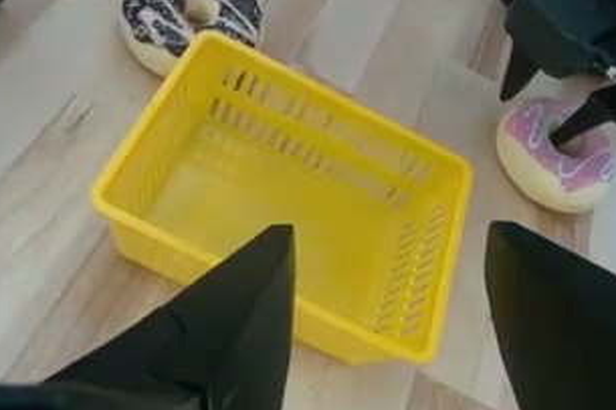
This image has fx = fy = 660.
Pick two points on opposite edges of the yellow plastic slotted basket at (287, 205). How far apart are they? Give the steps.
Physical span: about 15.3 cm
Opposite edges: (135, 125), (449, 283)
Span in the image = sqrt((449 - 135)^2 + (283 - 125)^2) = 352 px
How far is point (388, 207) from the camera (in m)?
0.366
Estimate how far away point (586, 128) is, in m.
0.397
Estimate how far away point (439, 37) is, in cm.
48.1
